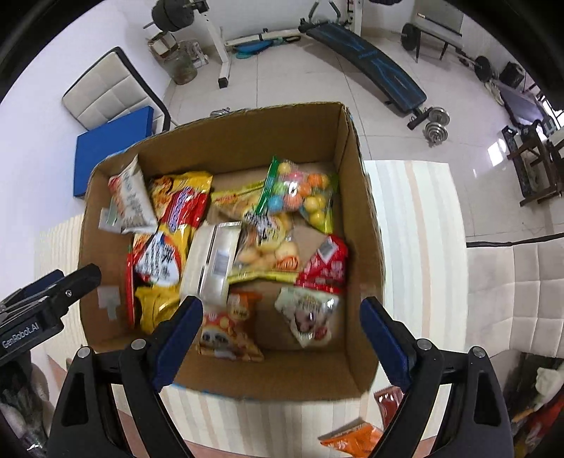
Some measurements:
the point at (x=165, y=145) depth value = 20.4 centimetres
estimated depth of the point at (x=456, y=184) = 88.8 centimetres
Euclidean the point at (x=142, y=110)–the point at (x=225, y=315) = 83.3 centimetres
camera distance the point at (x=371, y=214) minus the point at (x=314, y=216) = -9.0 centimetres
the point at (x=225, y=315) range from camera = 21.1 centimetres
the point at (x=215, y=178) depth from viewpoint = 28.1 centimetres
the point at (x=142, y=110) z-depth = 60.2 centimetres
